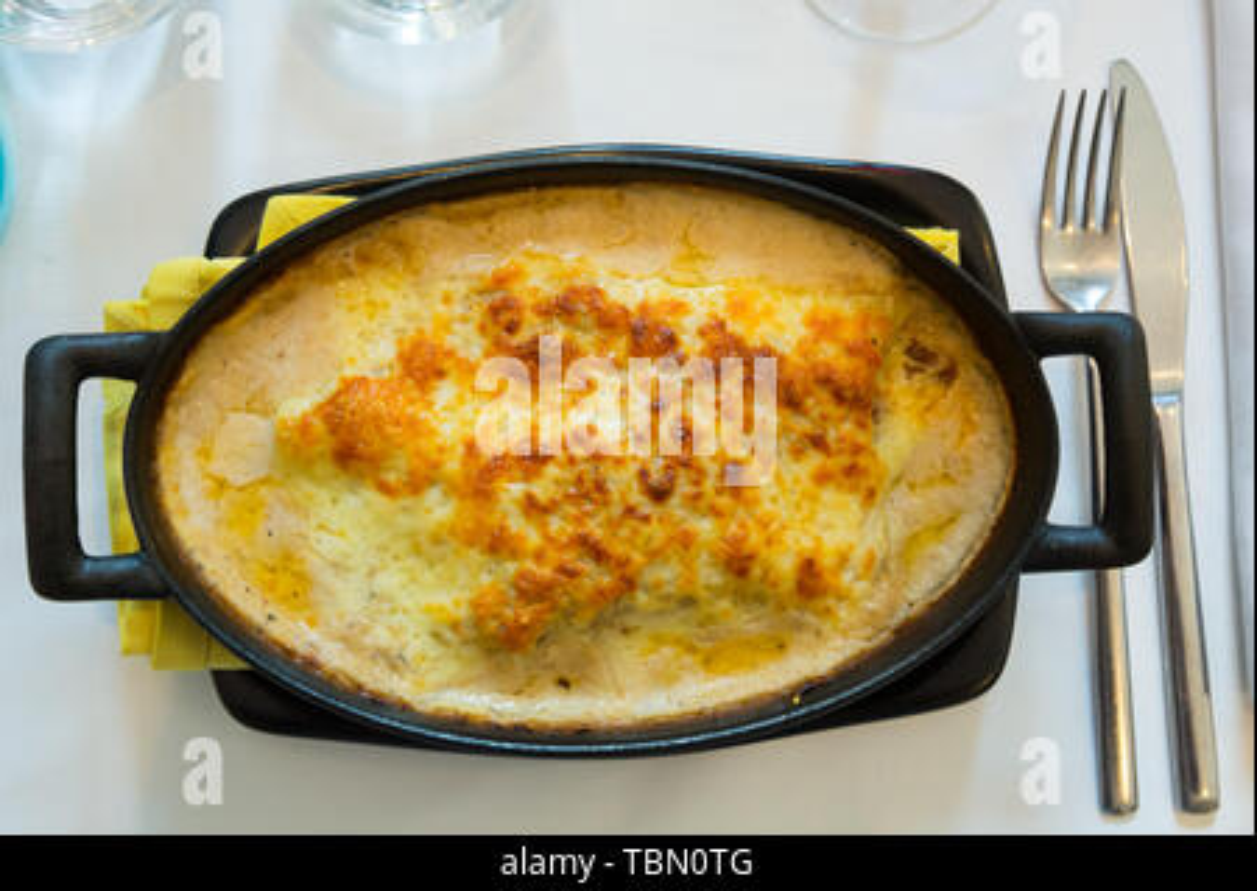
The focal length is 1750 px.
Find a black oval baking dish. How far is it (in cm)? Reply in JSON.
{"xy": [685, 733], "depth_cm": 46.7}
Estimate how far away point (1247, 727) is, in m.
0.529
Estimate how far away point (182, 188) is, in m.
0.541
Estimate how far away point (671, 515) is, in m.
0.466
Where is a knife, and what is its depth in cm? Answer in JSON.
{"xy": [1166, 384], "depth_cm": 52.8}
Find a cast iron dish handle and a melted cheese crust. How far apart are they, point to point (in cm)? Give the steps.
Cast iron dish handle: at (62, 476), depth ≈ 45.8 cm
Melted cheese crust: at (585, 537), depth ≈ 46.6 cm
Offset in the image plane ≈ 13.8 cm
Depth offset = 46.6 − 45.8 = 0.8 cm
Total distance = √(offset in the image plane² + depth offset²) = √(13.8² + 0.8²) = 13.8 cm
